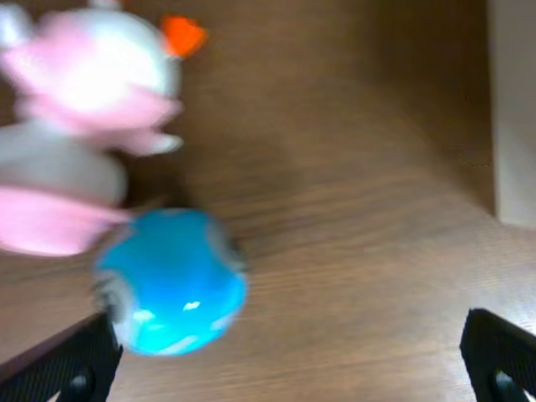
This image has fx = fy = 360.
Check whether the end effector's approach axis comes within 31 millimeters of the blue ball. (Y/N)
N
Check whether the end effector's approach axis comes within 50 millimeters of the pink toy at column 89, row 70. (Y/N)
N
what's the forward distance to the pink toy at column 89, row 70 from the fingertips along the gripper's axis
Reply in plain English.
73 millimeters or so.
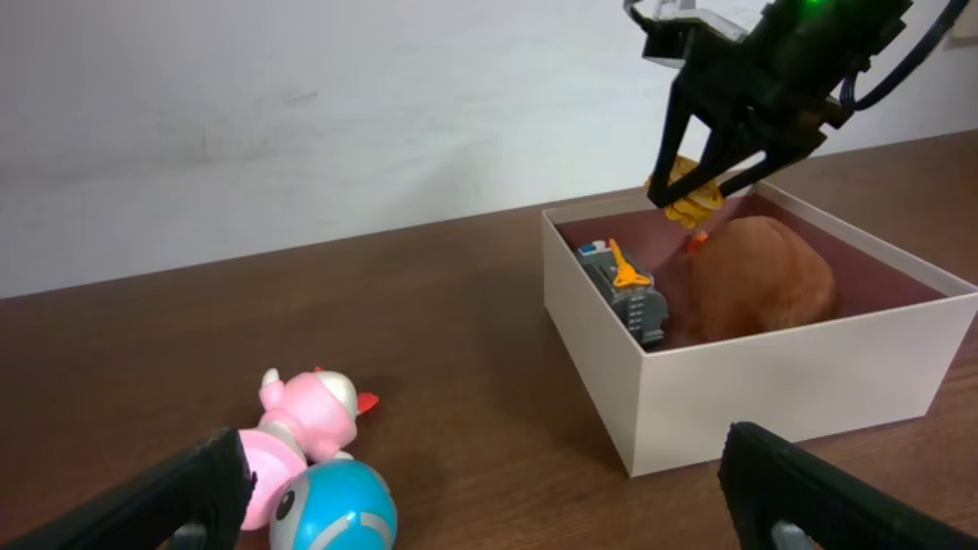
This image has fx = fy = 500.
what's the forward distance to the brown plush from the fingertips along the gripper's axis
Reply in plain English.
226 millimeters or so.
